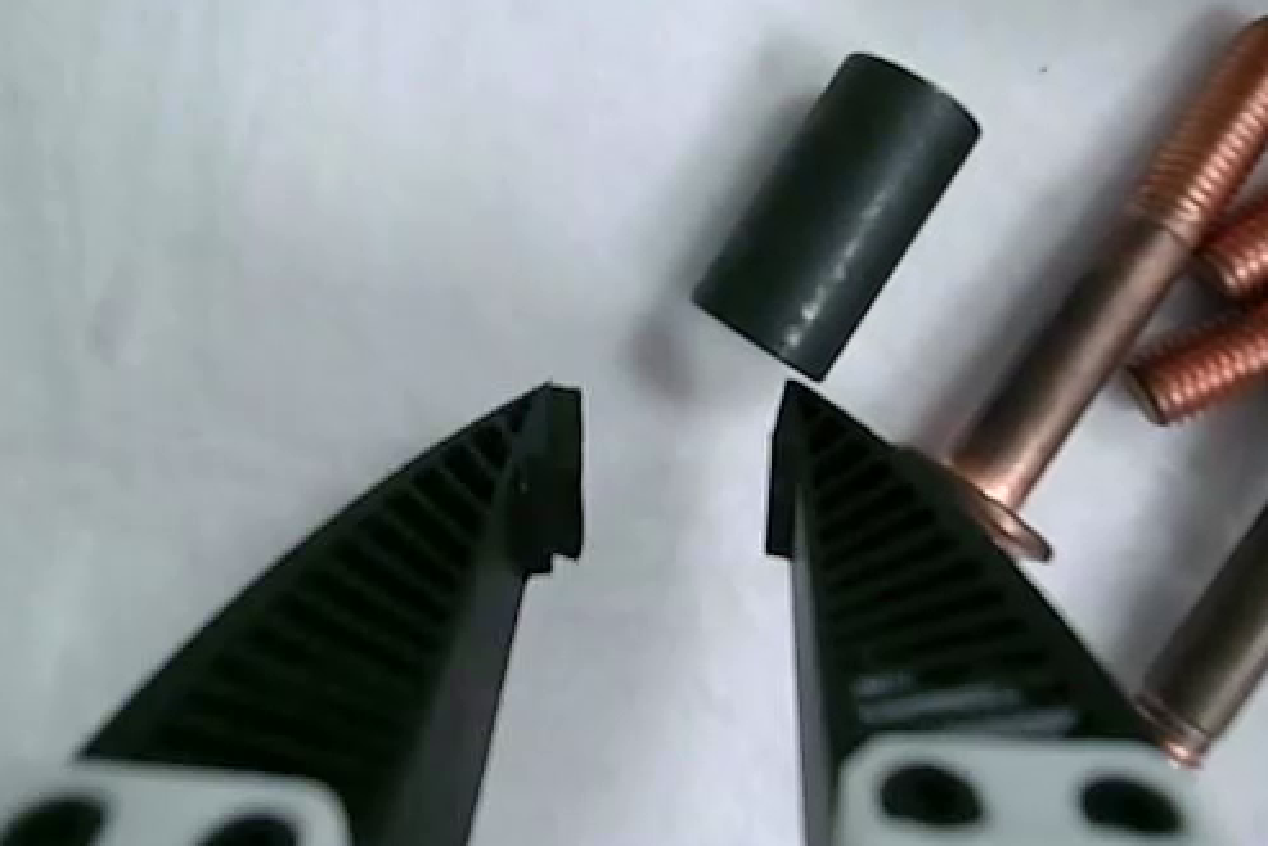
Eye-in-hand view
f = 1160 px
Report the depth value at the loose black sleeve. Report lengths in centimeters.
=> 13.0 cm
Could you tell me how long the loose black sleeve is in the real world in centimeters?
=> 3.5 cm
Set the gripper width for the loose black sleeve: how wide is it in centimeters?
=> 1.8 cm
